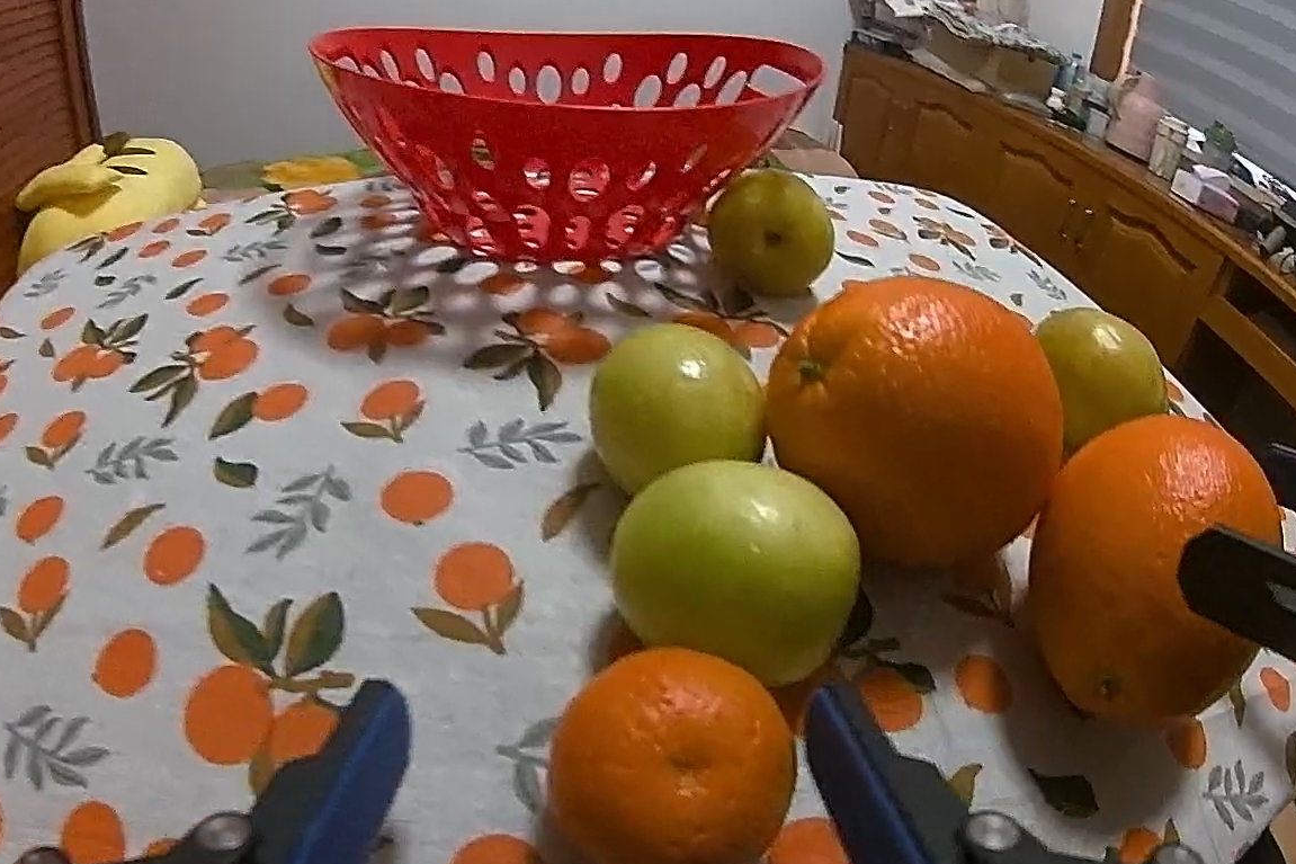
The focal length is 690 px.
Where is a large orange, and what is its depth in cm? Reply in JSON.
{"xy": [913, 395], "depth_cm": 14.0}
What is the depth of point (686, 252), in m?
0.332
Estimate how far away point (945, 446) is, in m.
0.141
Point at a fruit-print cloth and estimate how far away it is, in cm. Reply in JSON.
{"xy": [257, 457], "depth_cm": 20.5}
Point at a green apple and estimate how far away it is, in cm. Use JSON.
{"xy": [732, 559], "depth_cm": 13.3}
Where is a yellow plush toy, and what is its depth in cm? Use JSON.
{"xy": [119, 183], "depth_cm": 71.3}
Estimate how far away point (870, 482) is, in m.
0.151
